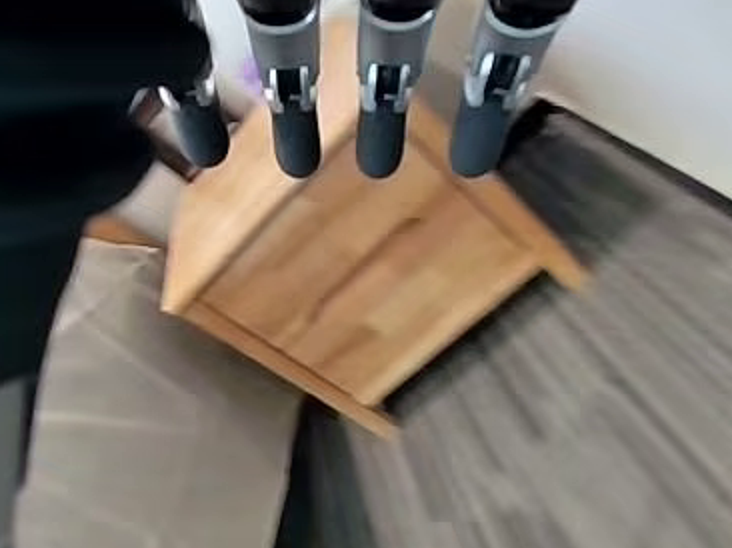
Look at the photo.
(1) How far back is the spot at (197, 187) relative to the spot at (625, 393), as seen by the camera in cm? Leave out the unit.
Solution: 18.2
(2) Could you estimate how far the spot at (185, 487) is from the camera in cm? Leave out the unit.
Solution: 72.1
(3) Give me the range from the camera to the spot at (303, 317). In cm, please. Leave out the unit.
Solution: 81.6
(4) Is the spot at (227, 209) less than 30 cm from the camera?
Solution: No.
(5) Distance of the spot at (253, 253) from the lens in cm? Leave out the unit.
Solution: 74.2
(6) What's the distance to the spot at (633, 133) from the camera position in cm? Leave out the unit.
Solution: 81.5
